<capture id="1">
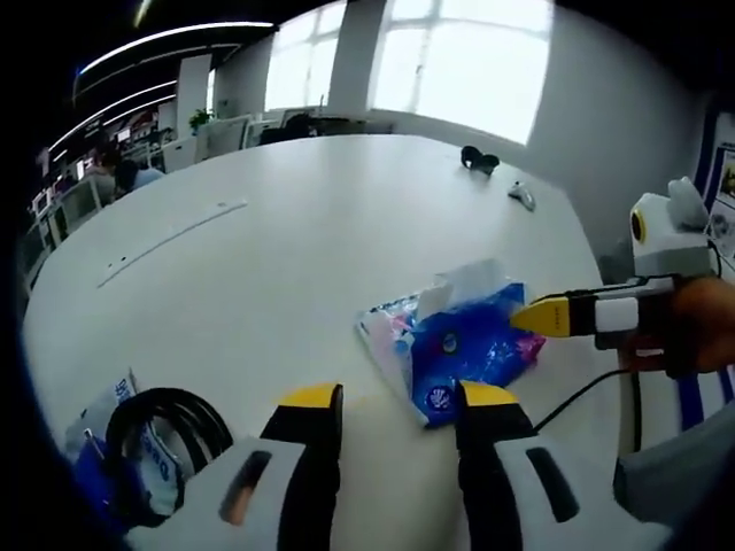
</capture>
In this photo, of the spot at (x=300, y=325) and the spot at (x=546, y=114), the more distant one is the spot at (x=546, y=114).
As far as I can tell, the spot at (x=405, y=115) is 204.7 cm from the camera.
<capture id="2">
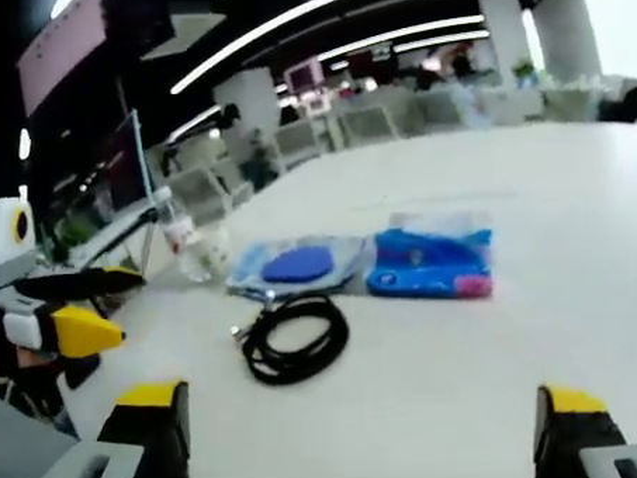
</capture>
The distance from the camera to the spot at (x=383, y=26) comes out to 442.9 cm.
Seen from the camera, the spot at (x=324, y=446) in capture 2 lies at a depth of 17.5 cm.
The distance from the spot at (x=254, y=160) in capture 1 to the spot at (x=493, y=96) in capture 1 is 208.1 cm.
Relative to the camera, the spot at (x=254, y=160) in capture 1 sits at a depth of 56.9 cm.
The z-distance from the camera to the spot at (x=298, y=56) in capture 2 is 490.6 cm.
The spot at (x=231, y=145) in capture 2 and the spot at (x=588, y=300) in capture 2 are 386.8 cm apart.
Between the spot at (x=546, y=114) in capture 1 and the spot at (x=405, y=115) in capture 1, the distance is 137.3 cm.
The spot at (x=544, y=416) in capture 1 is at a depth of 14.1 cm.
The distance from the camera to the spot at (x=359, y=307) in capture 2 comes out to 30.1 cm.
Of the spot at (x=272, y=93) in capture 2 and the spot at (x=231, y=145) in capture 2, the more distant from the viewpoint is the spot at (x=272, y=93) in capture 2.
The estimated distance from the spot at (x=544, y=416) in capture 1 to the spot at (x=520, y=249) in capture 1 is 27.0 cm.
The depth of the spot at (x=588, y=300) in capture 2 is 17.9 cm.
